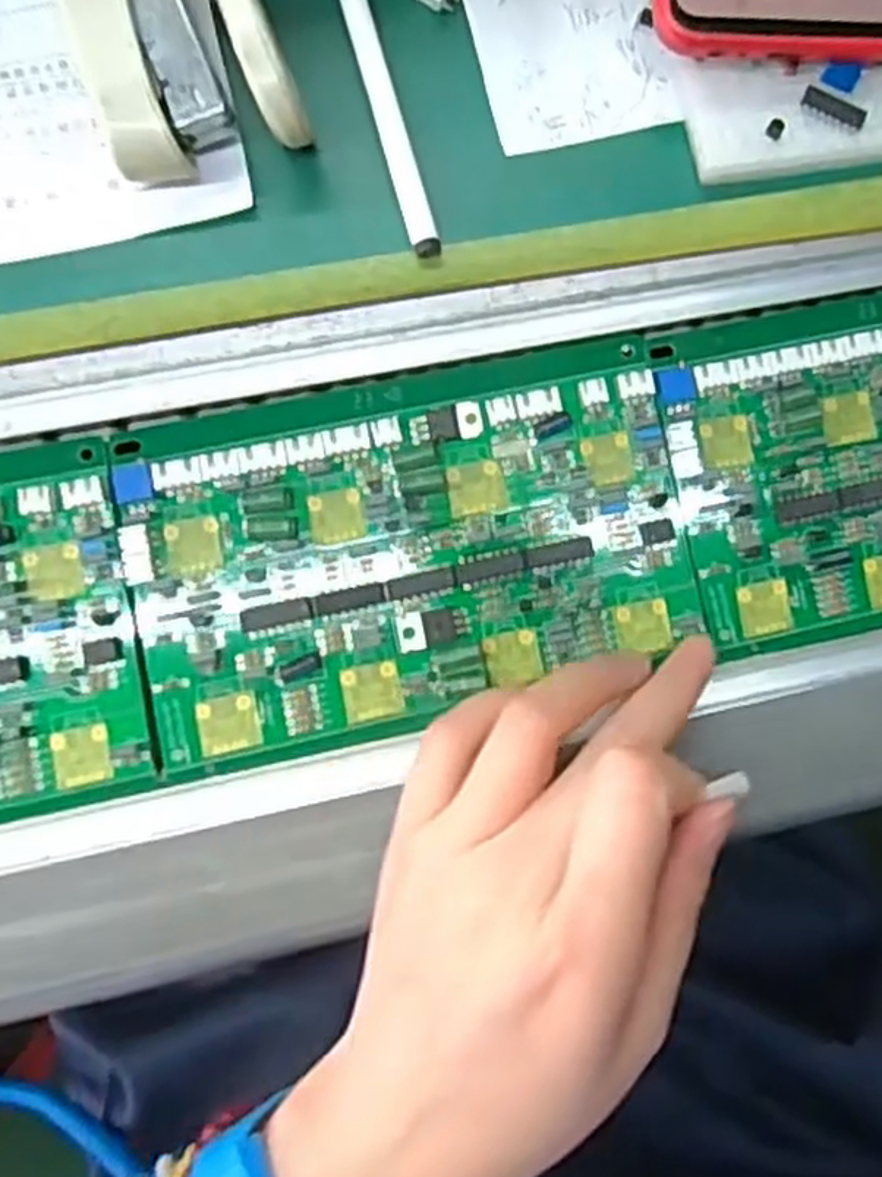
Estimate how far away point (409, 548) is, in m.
0.278
